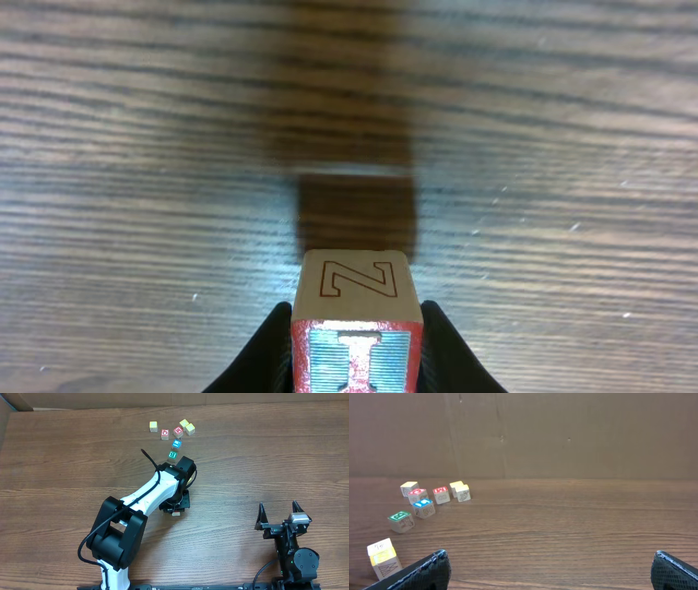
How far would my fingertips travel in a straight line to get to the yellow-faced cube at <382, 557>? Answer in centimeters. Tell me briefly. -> Something like 33.6 centimetres.
